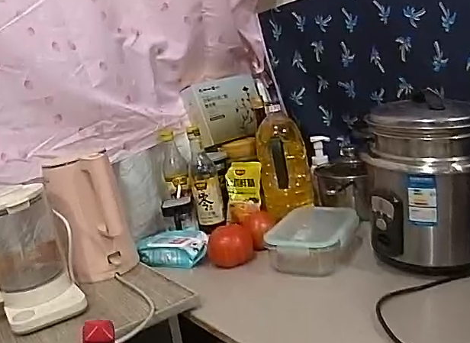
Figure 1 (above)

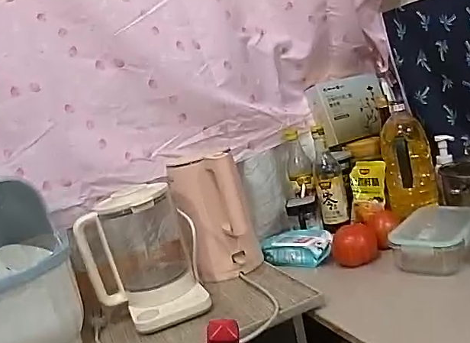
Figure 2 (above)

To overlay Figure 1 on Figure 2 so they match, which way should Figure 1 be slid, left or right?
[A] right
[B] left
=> A
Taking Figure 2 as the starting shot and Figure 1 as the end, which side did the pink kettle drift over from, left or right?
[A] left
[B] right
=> B
